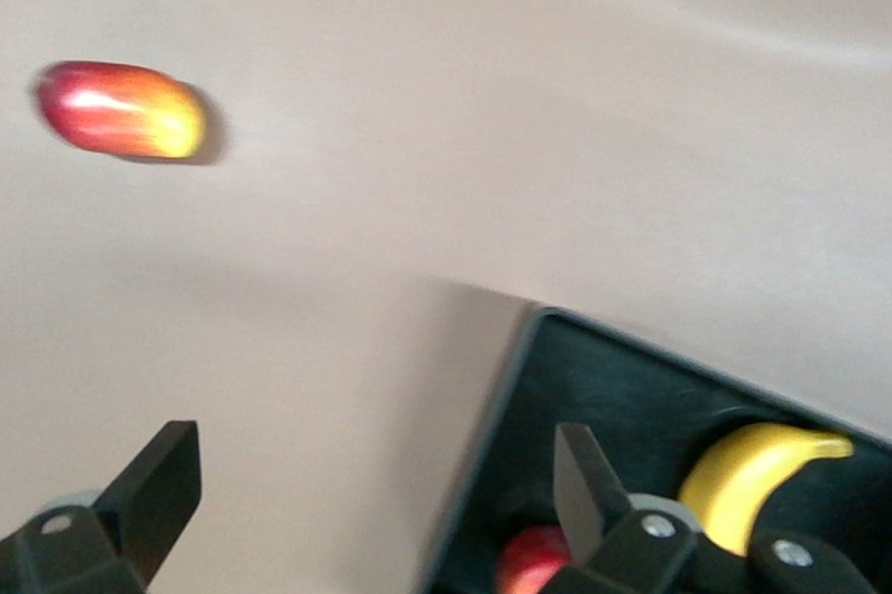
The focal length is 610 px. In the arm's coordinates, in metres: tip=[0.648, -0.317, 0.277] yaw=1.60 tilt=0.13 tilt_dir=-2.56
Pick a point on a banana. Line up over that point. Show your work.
Banana: at (727, 488)
Spot straight below the gripper: (428, 318)
Gap right in the image ≈ 0.195 m
Gap up in the image ≈ -0.110 m
Image right, in the arm's axes = (cos(yaw), sin(yaw)) = (cos(1.60), sin(1.60)) = (-0.029, 1.000)
Image up, in the arm's axes = (-sin(yaw), cos(yaw)) = (-1.000, -0.029)
Move = gap right × image right + gap up × image up = 0.195 × (-0.029, 1.000) + (-0.110) × (-1.000, -0.029) = (0.104, 0.198) m
Goal = tip + move = (0.648, -0.317) + (0.104, 0.198) = (0.752, -0.119) m
Length of the move = √(0.104² + 0.198²) = 0.224 m
Already lined up (within 0.02 m)? 0.224 ≥ 0.02, so no
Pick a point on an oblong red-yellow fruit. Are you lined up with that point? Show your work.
Oblong red-yellow fruit: at (120, 109)
Spot straight below the gripper: (428, 318)
Gap right in the image ≈ -0.202 m
Gap up in the image ≈ 0.150 m
Image right, in the arm's axes = (cos(yaw), sin(yaw)) = (cos(1.60), sin(1.60)) = (-0.029, 1.000)
Image up, in the arm's axes = (-sin(yaw), cos(yaw)) = (-1.000, -0.029)
Move = gap right × image right + gap up × image up = -0.202 × (-0.029, 1.000) + 0.150 × (-1.000, -0.029) = (-0.144, -0.206) m
Goal = tip + move = (0.648, -0.317) + (-0.144, -0.206) = (0.504, -0.523) m
Length of the move = √((-0.144)² + (-0.206)²) = 0.251 m
Lined up (within 0.02 m)? 0.251 ≥ 0.02, so no
